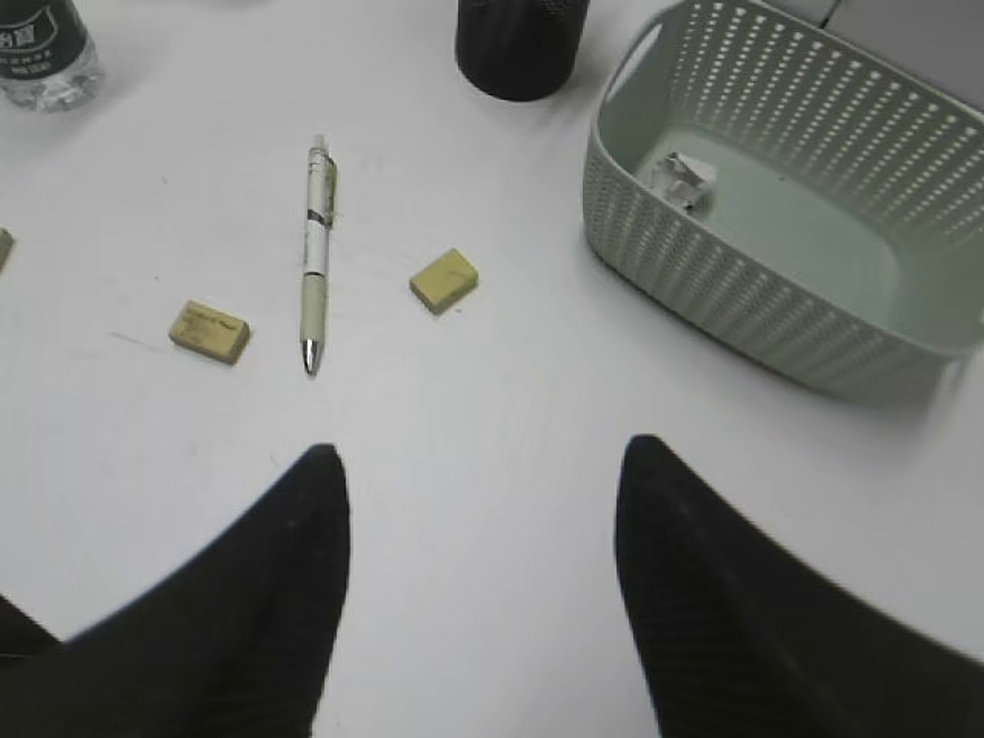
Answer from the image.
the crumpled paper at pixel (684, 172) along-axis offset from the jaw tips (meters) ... 0.32
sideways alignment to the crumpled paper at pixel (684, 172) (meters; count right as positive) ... +0.11
